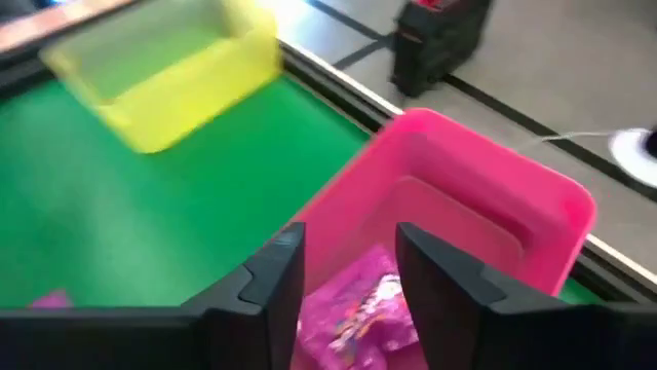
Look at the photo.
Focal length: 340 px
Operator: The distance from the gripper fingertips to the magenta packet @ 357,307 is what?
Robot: 11.1 centimetres
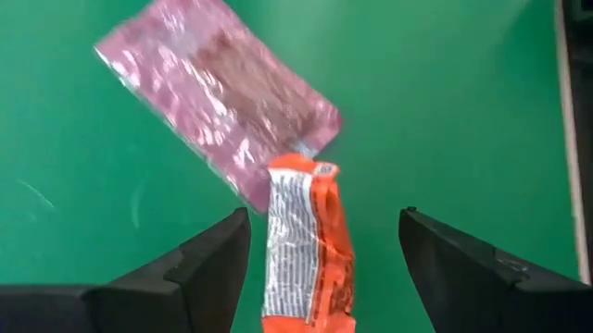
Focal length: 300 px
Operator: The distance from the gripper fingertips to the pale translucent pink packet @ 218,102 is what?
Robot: 8.0 centimetres
